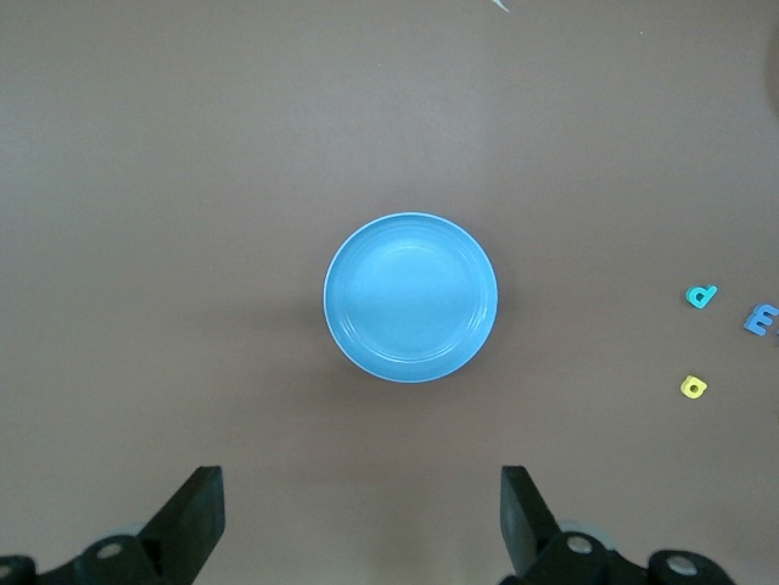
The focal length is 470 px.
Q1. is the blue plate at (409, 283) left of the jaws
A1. No.

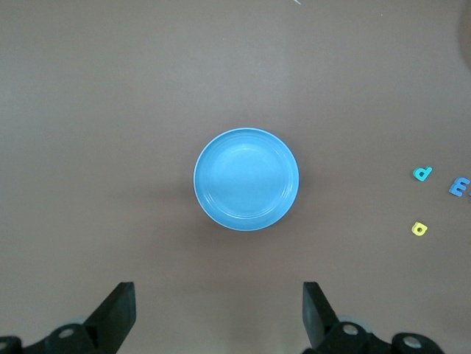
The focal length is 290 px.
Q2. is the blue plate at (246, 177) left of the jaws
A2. No.

